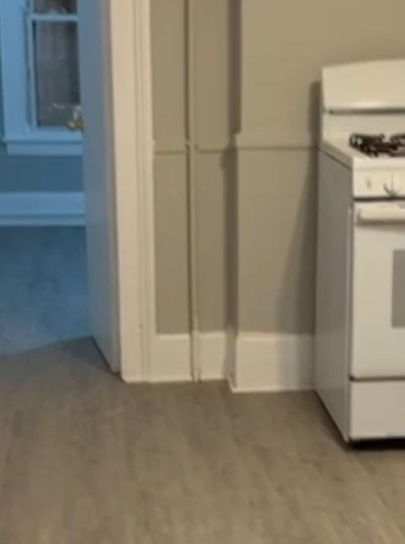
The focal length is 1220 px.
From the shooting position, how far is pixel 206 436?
3.85m

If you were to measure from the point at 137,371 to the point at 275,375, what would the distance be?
50 cm

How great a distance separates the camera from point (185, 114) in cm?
421

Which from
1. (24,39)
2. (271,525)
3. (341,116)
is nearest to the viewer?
(271,525)

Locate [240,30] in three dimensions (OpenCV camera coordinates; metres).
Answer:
(0.13, -0.79, 4.01)

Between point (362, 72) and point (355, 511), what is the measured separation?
1471 millimetres

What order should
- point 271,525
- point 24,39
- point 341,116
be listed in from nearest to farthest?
point 271,525, point 341,116, point 24,39

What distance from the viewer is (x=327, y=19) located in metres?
4.02

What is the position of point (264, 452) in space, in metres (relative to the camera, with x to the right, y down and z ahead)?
(0.19, 0.55, 3.71)

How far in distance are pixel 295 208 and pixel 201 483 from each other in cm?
113

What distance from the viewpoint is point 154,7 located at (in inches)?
162

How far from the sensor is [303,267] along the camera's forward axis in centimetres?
422

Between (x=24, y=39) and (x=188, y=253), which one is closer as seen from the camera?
(x=188, y=253)

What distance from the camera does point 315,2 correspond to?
13.1ft

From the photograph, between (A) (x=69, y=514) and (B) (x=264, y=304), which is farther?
(B) (x=264, y=304)

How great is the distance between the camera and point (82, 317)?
5.29 meters

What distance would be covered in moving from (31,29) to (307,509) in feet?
15.6

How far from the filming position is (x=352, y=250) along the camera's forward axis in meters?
3.51

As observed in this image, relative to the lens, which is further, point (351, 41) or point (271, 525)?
point (351, 41)

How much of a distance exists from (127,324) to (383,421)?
112cm

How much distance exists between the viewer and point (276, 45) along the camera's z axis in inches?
158

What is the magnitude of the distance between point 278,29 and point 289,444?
4.43 feet

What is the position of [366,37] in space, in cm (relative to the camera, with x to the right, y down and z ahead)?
(54, -78, 404)
